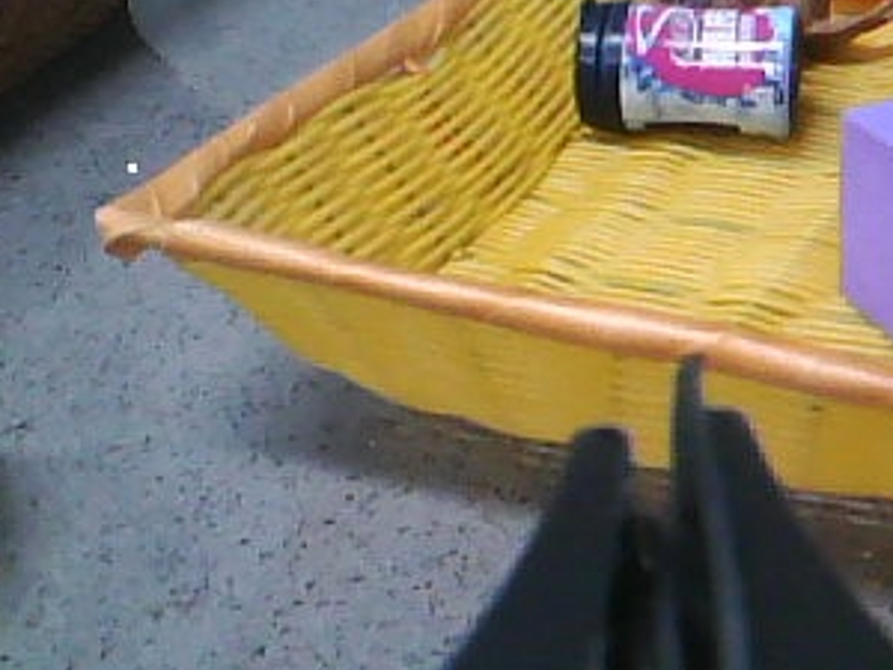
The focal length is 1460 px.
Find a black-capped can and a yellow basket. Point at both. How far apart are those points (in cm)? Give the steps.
Black-capped can: pixel (662, 64), depth ≈ 51.1 cm
Yellow basket: pixel (510, 248), depth ≈ 47.1 cm
Gap across the image ≈ 7.9 cm
Depth gap = 51.1 − 47.1 = 4.0 cm
Distance = √(gap across the image² + depth gap²) = √(7.9² + 4.0²) = 8.9 cm
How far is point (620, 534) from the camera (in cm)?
9.3
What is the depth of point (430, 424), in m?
0.411
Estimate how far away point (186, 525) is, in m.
0.380
